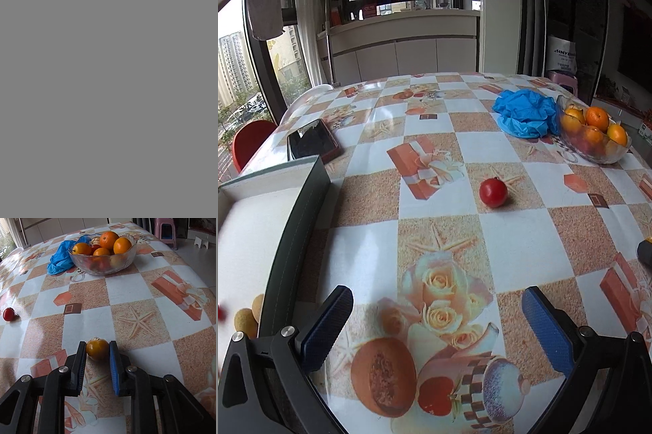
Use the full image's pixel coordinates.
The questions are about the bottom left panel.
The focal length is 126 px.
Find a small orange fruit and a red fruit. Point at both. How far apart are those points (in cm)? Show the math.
Small orange fruit: at (97, 349), depth ≈ 10.6 cm
Red fruit: at (8, 314), depth ≈ 17.7 cm
Gap across the image ≈ 15.5 cm
Depth gap = 17.7 - 10.6 = 7.1 cm
Straight-line distance = √(gap across the image² + depth gap²) = √(15.5² + 7.1²) = 17.0 cm
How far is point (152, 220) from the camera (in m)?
1.083
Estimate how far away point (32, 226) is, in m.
1.141
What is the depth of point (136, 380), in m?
0.061
